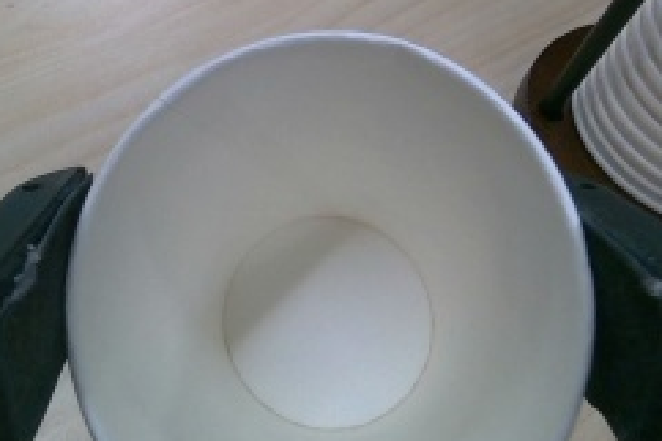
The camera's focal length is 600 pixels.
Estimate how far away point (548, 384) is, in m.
0.076
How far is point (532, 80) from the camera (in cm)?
20.1
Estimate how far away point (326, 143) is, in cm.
9.9
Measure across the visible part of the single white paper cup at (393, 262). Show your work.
True span ≈ 6.9 cm
Edge pixels: (72, 262), (586, 262)
Apparent span = 586 - 72 = 514 px
